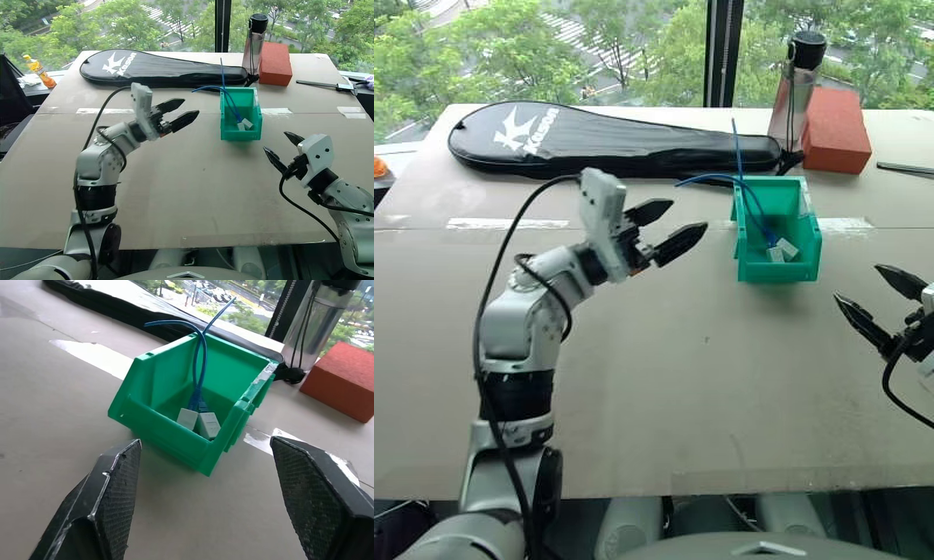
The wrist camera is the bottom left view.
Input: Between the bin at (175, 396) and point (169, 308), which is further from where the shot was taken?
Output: Point (169, 308).
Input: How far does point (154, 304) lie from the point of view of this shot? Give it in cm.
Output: 52.8 centimetres.
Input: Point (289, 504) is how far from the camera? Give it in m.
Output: 0.086 metres.
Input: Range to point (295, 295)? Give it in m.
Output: 0.722 metres.
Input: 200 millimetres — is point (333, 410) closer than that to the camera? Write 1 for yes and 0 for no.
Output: 0
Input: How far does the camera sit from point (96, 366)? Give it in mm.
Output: 355 millimetres.
